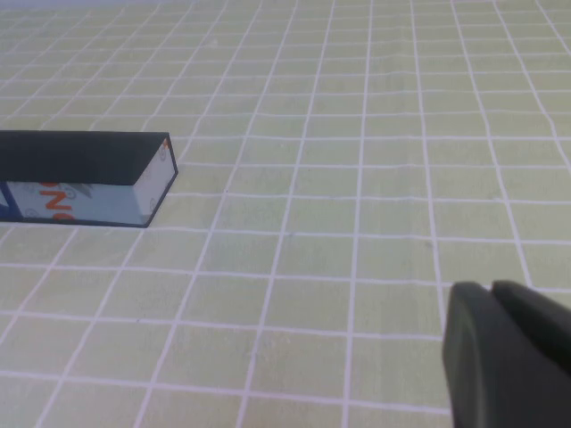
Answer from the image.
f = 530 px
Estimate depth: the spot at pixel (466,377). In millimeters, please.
Around 103 millimeters
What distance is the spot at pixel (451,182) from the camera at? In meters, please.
Around 0.38 meters
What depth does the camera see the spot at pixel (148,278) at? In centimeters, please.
Around 33 centimeters
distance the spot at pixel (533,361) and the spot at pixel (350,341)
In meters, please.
Around 0.20 meters
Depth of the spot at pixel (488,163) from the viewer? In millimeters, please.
Around 389 millimeters
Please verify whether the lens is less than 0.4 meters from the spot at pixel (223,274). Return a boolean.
True
